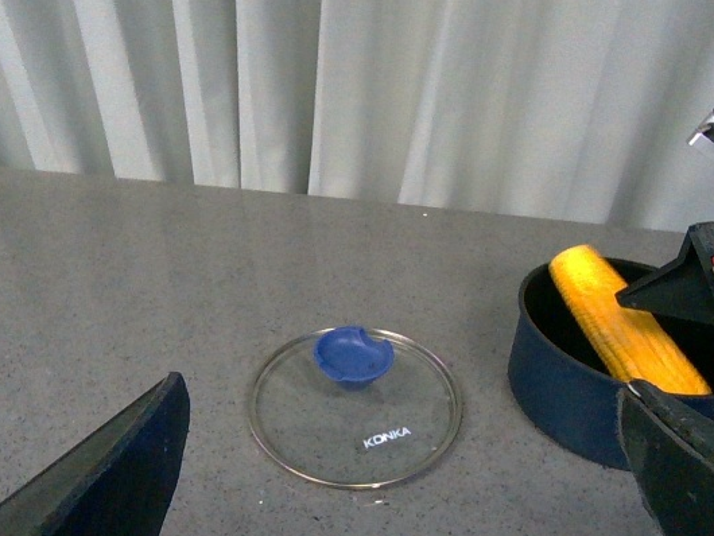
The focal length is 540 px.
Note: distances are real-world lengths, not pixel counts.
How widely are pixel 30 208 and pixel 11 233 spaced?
0.080 m

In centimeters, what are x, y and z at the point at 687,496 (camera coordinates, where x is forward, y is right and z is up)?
(8.2, 5.1, -3.5)

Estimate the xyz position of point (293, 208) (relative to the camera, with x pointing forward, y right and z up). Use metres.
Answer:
(0.749, -0.089, 0.083)

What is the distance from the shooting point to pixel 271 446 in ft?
1.254

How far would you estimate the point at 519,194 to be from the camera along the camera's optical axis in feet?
2.381

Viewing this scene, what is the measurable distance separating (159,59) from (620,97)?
58.0cm

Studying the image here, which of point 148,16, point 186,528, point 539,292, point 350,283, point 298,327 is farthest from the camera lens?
point 148,16

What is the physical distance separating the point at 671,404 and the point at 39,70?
857mm

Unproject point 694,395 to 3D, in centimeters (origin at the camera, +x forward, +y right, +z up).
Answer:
(32.2, 20.3, -7.7)

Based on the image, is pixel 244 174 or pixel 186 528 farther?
pixel 244 174

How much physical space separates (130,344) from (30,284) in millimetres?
172

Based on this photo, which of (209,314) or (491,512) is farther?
(209,314)

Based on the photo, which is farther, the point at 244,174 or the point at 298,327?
the point at 244,174

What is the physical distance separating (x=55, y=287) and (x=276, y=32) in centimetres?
38.5

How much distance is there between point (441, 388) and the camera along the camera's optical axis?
1.449 feet

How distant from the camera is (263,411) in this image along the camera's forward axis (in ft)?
1.355

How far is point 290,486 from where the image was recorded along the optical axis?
1.166 ft

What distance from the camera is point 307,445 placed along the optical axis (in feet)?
1.268

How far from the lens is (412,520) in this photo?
1.106ft

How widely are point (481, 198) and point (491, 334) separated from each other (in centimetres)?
30.0

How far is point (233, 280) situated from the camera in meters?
0.580

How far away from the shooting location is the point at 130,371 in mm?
451

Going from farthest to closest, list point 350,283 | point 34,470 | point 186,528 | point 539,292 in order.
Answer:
point 350,283
point 539,292
point 34,470
point 186,528
